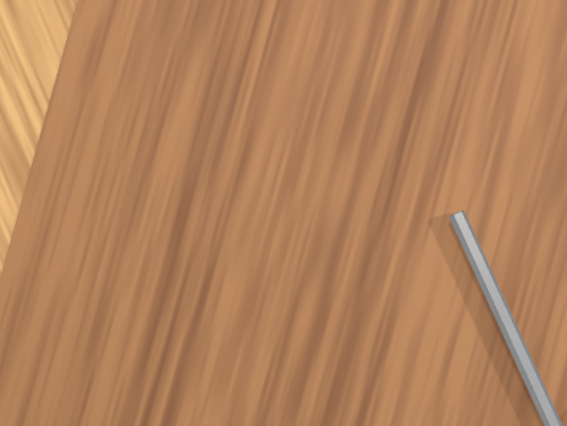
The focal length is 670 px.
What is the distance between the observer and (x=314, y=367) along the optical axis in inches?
8.34

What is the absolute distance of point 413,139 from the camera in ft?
0.70

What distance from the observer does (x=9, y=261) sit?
22.6 centimetres

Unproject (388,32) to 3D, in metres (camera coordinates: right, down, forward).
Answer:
(0.034, -0.058, 0.218)

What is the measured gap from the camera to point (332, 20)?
0.22 metres

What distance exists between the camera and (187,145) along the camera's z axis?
22.3 cm

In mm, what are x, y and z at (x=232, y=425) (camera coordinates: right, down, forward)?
(-16, 68, 213)

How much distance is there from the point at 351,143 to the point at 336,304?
0.170ft

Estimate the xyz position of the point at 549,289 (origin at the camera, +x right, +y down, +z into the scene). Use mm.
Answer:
(84, 24, 205)

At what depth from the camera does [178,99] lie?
224 mm

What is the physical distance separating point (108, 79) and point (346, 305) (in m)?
0.11

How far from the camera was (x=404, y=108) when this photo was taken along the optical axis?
21.5 cm

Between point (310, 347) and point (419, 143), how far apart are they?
7.4 centimetres

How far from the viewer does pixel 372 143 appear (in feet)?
0.71

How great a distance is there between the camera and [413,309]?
0.688 feet
